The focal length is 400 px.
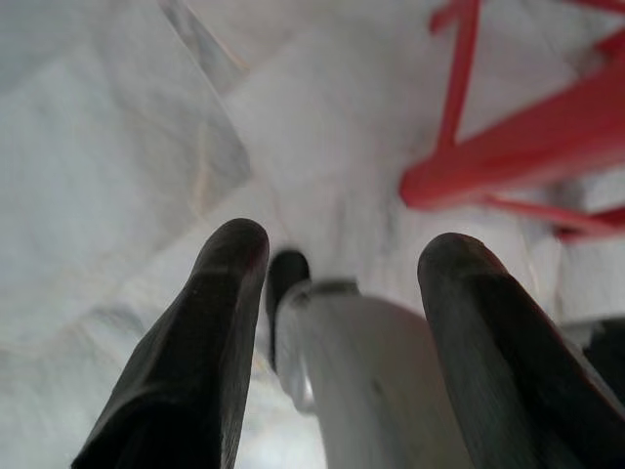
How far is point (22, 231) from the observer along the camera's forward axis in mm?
599

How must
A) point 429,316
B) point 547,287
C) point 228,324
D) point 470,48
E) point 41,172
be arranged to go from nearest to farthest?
point 228,324 < point 429,316 < point 470,48 < point 41,172 < point 547,287

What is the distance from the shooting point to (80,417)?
61.0 centimetres

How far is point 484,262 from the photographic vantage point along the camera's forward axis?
0.085 m

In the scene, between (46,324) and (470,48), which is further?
(46,324)

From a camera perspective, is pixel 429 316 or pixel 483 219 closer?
pixel 429 316

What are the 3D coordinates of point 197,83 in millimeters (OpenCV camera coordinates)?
(-185, -242, 624)

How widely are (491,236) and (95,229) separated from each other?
64.2 centimetres

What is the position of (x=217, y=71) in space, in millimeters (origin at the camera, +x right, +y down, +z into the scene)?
(-155, -262, 626)

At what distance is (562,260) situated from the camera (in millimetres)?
697

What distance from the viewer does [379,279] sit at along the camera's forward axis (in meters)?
0.654

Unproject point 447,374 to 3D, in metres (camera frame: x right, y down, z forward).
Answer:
(0.029, 0.030, 0.086)

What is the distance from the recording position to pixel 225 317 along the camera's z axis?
0.066 m

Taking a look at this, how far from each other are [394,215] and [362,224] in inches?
2.13

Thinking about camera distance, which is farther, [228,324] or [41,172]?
[41,172]

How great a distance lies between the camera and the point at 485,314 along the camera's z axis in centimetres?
7.0

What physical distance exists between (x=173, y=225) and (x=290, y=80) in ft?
0.969

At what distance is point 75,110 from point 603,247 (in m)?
0.911

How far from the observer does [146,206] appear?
61.7 centimetres

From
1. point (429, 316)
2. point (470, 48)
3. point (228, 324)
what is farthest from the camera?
point (470, 48)

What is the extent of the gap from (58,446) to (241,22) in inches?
28.09

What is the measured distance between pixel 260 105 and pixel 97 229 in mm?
317

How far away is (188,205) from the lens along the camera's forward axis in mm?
623
